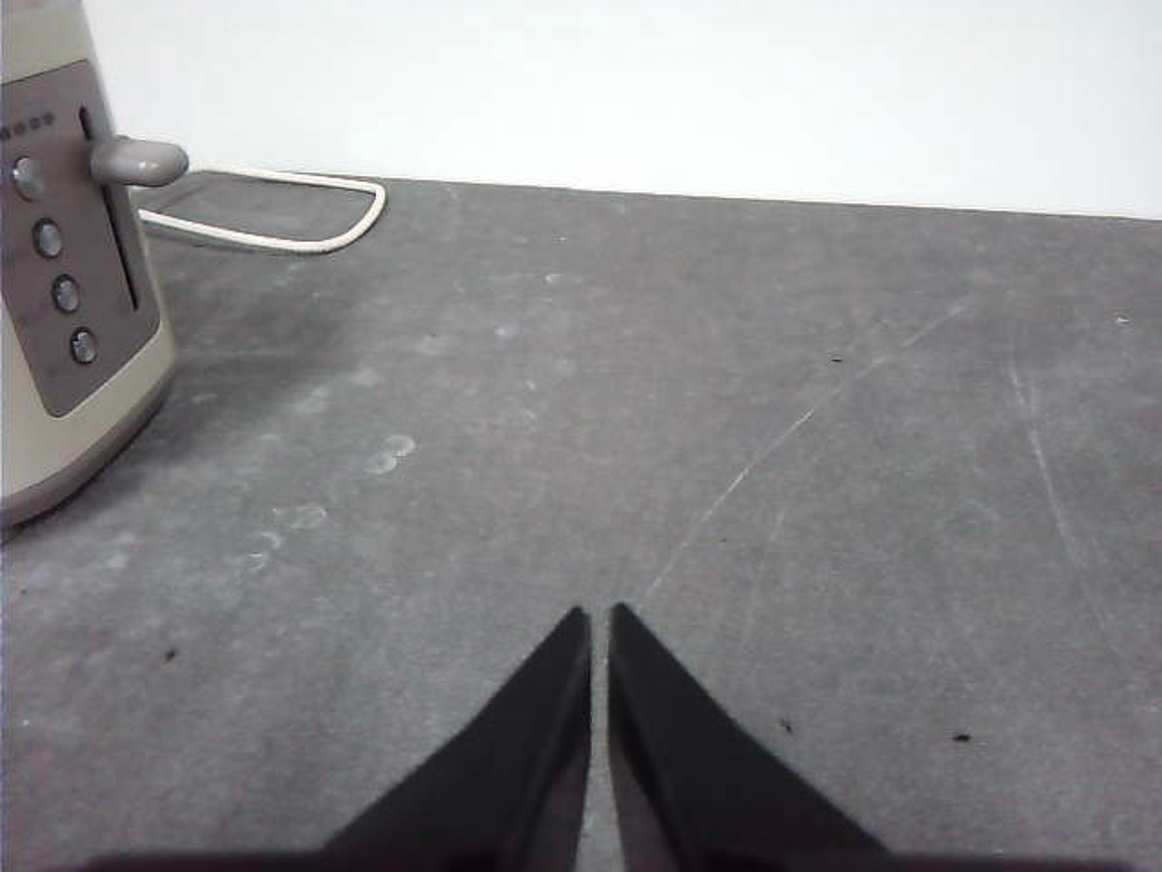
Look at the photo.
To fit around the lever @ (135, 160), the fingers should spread 1.8 centimetres.
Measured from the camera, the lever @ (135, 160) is 30.6 centimetres away.
